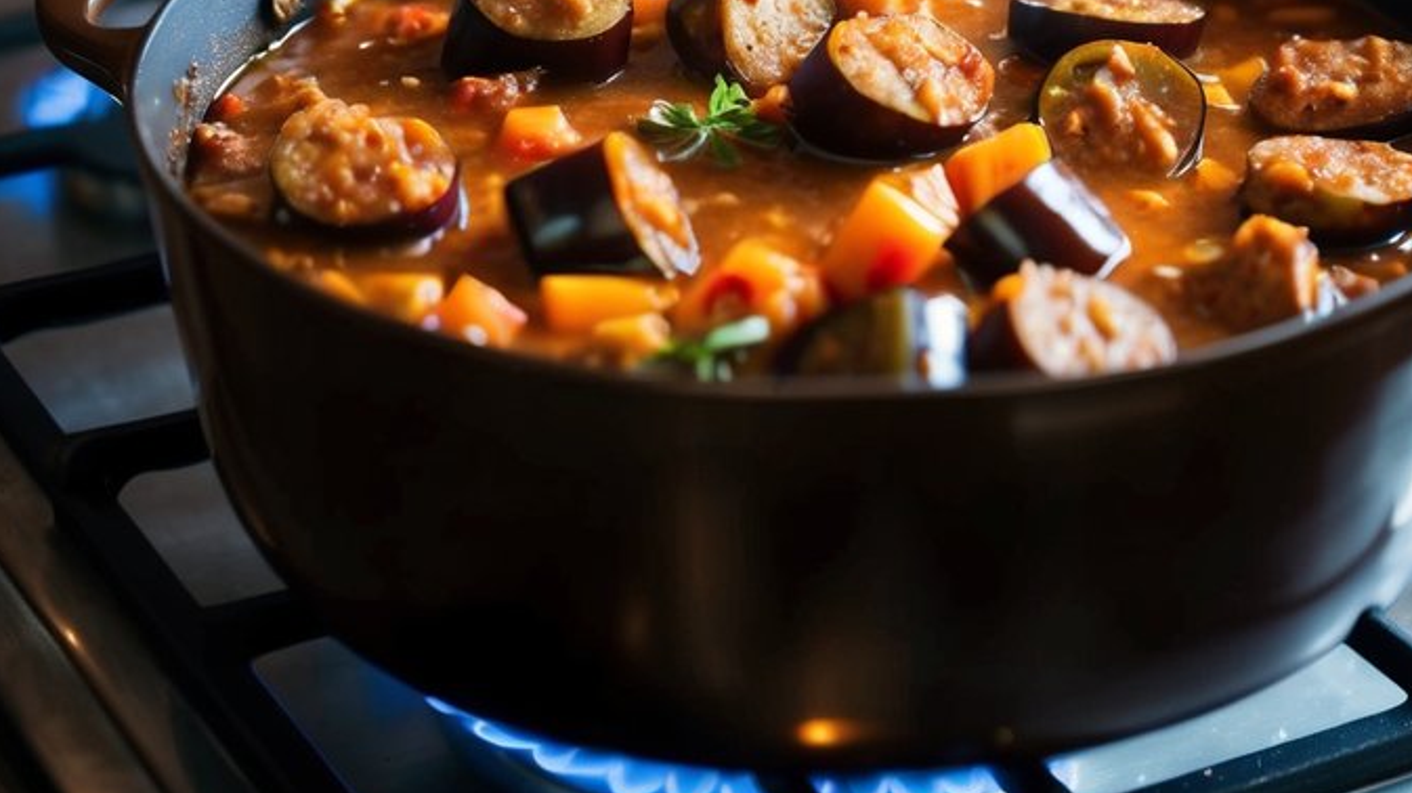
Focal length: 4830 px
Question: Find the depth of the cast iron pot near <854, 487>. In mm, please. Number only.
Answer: 873

